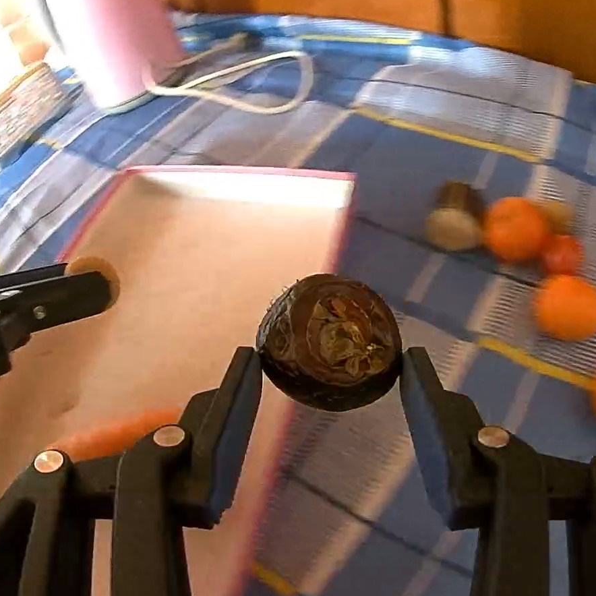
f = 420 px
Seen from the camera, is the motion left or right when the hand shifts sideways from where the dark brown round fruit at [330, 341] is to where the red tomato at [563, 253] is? right
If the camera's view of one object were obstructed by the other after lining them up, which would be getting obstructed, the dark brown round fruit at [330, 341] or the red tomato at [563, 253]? the red tomato
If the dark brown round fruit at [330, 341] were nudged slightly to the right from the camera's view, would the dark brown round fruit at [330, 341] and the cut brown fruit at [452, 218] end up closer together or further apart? closer together
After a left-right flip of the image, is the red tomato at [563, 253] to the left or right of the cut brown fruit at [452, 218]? left
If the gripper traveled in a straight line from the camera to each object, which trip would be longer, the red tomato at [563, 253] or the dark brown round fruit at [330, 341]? the red tomato
